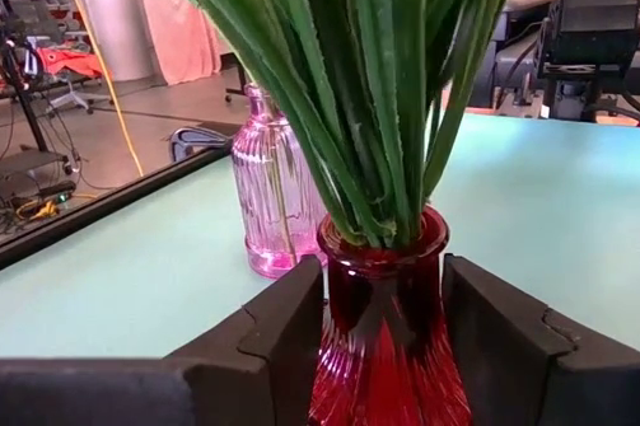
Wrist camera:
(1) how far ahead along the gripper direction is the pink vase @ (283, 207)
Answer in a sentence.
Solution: Along where the gripper points, the separation between its tips and the pink vase @ (283, 207) is 14.7 centimeters.
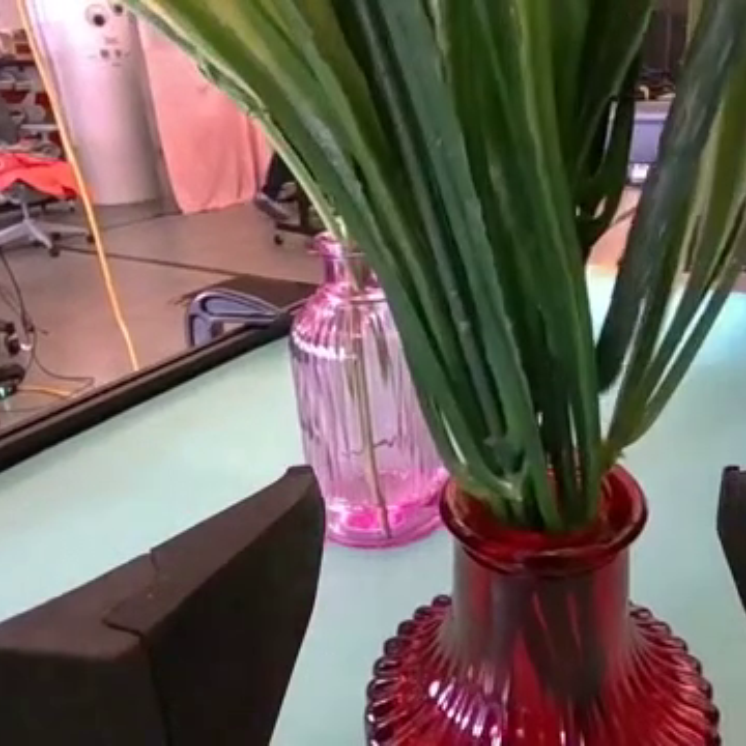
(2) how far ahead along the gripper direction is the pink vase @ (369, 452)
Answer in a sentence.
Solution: Along where the gripper points, the separation between its tips and the pink vase @ (369, 452) is 14.4 centimeters.
